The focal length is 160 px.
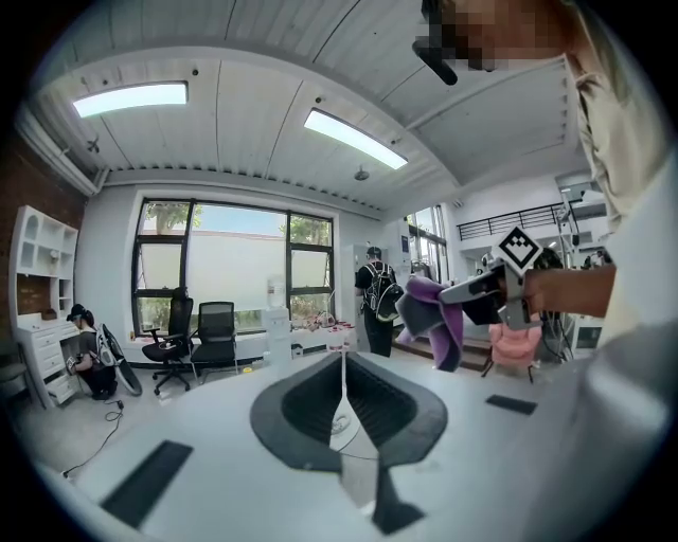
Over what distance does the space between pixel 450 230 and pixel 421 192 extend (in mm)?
4638

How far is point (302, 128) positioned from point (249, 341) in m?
2.857

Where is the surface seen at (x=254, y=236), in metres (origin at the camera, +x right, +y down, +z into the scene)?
(-1.521, -0.633, 2.568)

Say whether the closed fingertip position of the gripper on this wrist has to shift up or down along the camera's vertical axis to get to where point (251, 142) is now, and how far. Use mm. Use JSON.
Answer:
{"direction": "up", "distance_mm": 1668}

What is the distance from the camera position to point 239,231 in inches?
95.91

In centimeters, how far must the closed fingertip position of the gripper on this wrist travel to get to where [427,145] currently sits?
231.7

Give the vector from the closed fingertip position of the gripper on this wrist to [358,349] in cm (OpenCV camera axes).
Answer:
(28.2, 125.3, 241.1)

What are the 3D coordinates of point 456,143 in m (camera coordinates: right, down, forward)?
(1.495, -1.689, 1.465)

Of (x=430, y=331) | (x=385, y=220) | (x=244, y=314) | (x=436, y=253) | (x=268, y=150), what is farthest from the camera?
(x=436, y=253)

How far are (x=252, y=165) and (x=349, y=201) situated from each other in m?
1.913

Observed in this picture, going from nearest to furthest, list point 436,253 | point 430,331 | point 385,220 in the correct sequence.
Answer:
point 430,331 < point 385,220 < point 436,253

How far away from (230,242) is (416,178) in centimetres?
334.6

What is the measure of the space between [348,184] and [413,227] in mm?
3163

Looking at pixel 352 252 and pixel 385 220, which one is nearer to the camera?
pixel 352 252

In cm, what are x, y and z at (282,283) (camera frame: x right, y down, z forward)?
(-85.0, 15.4, 221.4)

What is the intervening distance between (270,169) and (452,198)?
3.097 m

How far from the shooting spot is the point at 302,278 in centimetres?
294.6

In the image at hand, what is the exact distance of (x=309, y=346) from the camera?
2543 mm

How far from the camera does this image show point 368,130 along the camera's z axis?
1.474 meters

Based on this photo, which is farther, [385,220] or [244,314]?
[385,220]

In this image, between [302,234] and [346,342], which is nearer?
[346,342]

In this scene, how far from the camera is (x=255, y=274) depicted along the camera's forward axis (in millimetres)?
2536

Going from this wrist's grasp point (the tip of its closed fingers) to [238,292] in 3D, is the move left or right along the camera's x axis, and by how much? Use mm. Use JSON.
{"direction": "left", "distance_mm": 1700}

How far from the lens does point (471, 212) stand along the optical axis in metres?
5.824

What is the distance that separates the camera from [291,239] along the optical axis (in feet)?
9.486

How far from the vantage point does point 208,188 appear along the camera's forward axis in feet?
6.118

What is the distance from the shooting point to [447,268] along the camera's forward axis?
6060 millimetres
